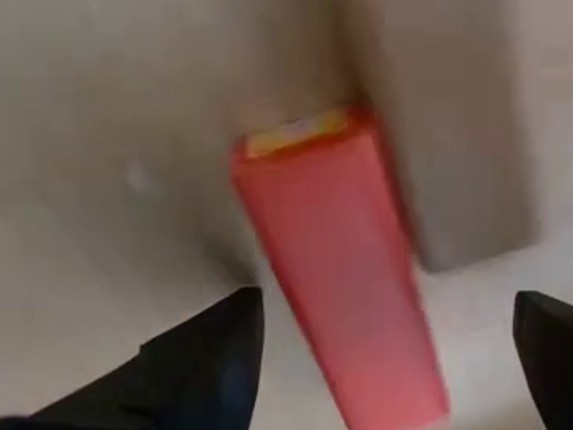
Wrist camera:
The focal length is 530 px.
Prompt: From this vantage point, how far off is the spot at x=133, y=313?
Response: 116 mm

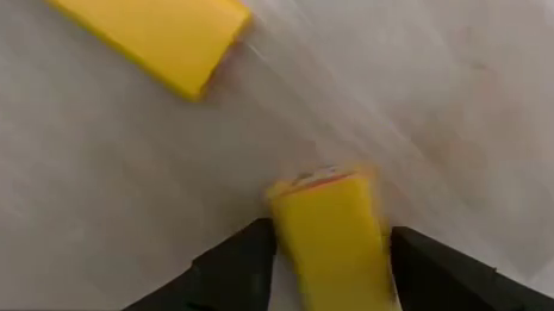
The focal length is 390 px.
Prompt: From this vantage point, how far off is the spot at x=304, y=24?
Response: 90 mm

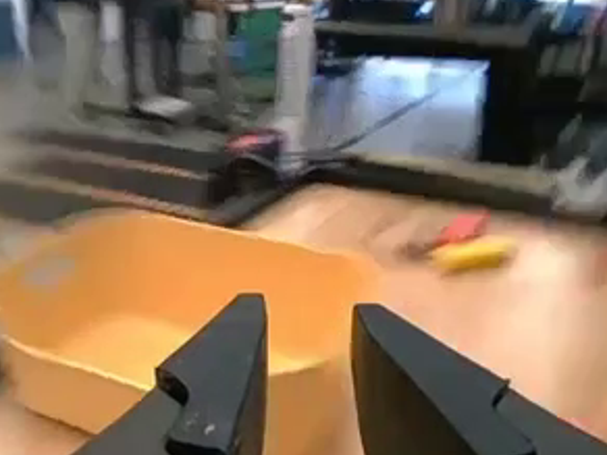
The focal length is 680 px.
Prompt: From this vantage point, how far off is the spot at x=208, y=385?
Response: 73 mm

